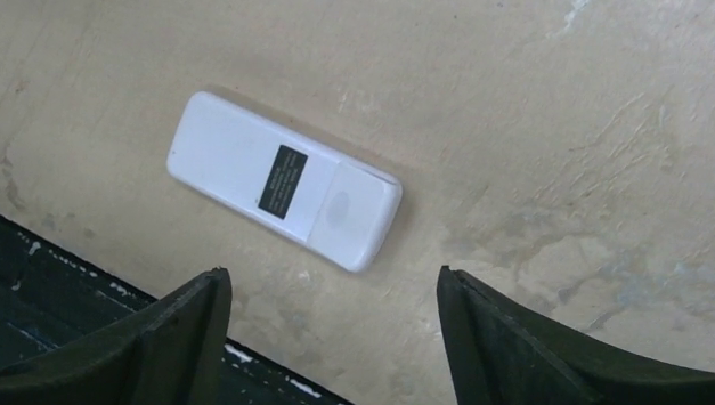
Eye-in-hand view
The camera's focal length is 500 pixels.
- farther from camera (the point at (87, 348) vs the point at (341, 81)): point at (341, 81)
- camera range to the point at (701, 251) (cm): 23
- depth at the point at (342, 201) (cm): 25
